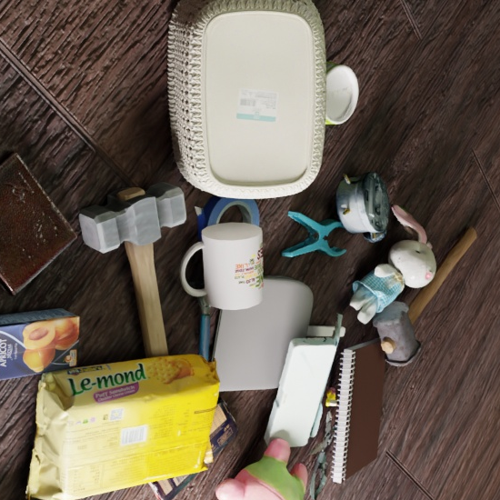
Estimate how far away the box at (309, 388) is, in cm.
122.2
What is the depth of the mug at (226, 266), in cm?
103.6
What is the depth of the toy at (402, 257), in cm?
130.4
